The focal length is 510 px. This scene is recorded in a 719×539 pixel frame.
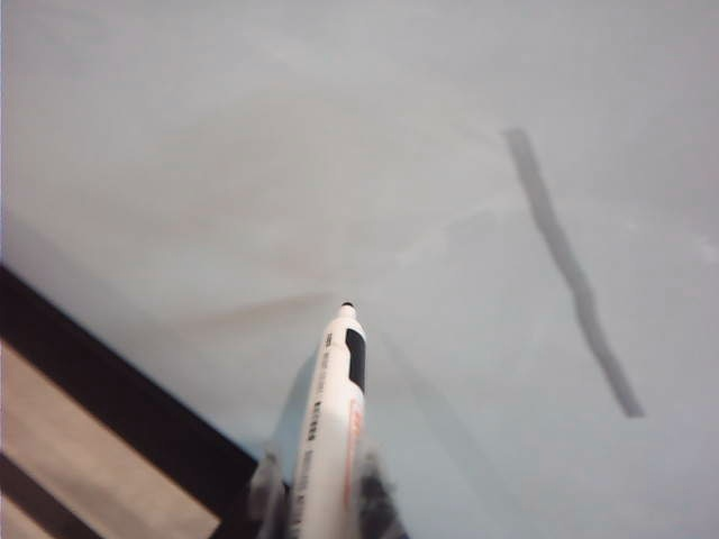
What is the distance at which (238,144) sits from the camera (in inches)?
8.34

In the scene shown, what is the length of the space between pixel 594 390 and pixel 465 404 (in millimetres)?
50

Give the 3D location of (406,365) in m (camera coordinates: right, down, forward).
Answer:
(0.017, 0.040, 0.211)

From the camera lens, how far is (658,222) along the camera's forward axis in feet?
0.479

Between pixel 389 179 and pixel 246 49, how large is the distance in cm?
7.5

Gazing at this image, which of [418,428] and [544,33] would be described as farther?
[418,428]

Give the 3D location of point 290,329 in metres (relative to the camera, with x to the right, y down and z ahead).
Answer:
(-0.035, 0.029, 0.238)

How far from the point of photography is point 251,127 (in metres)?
0.206

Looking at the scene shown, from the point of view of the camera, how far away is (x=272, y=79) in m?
0.193

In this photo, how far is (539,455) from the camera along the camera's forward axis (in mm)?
194

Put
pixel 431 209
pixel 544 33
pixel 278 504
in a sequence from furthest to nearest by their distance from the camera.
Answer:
pixel 431 209 > pixel 544 33 > pixel 278 504

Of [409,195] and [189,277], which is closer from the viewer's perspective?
[409,195]

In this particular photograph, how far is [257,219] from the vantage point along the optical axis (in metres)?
0.222

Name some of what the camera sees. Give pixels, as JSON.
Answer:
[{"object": "white pen", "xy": [331, 417]}]

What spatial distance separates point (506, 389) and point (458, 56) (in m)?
0.117

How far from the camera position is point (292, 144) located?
0.199m

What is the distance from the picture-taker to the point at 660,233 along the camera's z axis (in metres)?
0.146

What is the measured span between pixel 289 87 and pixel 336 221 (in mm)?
53
